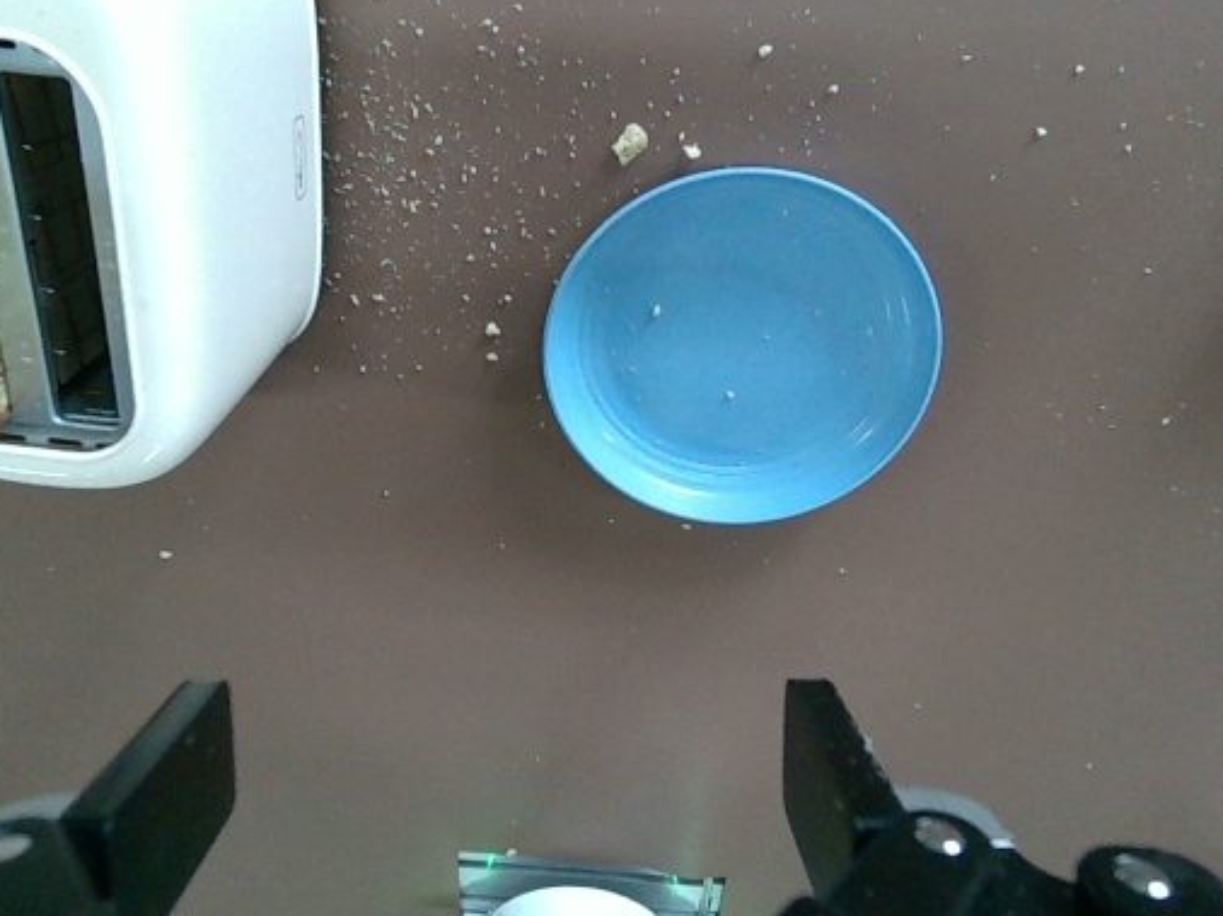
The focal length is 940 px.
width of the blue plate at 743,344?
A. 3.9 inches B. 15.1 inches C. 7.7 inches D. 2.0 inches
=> C
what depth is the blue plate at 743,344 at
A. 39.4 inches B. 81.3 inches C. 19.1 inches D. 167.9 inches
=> C
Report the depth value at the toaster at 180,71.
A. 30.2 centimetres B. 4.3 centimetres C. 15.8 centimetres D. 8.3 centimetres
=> A
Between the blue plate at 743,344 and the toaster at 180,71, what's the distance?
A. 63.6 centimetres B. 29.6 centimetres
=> B
